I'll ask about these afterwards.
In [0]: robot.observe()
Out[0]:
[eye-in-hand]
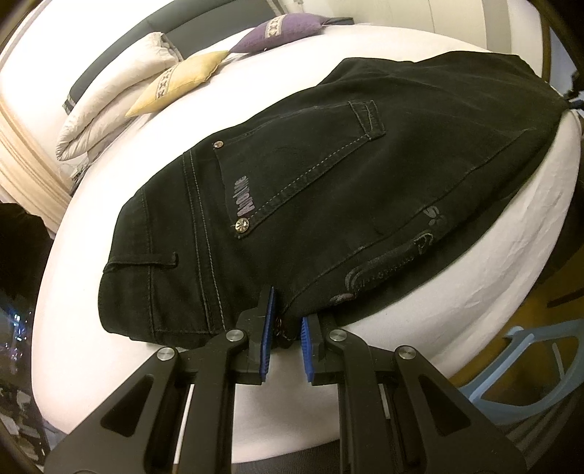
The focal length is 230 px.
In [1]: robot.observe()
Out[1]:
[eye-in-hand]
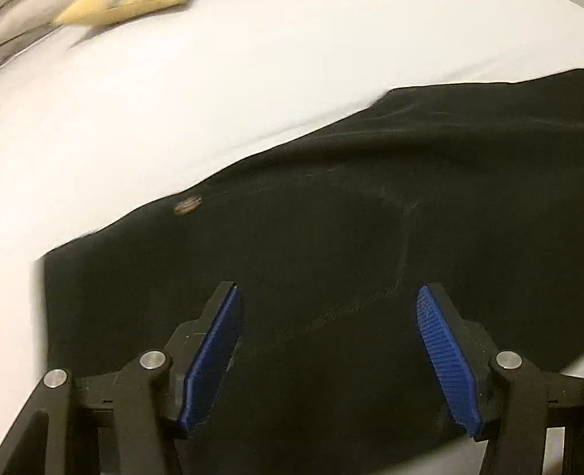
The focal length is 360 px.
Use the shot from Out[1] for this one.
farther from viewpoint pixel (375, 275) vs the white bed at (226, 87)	white bed at (226, 87)
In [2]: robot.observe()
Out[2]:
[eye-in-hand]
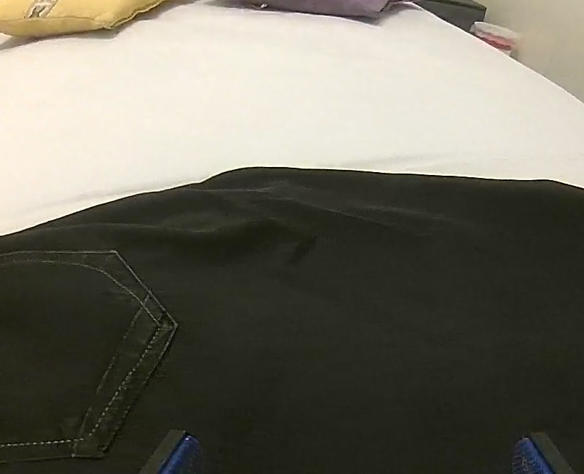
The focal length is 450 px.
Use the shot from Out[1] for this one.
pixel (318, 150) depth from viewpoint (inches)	9.6
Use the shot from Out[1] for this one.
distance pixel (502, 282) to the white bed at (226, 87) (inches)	14.2
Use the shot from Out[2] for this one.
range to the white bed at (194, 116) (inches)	17.3
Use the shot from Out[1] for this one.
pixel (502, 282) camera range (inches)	6.6
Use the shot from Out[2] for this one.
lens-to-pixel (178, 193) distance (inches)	10.8
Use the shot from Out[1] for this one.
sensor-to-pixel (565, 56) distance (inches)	12.5
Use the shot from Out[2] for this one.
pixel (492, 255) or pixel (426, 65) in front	pixel (492, 255)
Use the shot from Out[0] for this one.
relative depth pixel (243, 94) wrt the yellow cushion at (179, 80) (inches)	-8.5
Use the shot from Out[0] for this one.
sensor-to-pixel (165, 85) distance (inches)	24.6
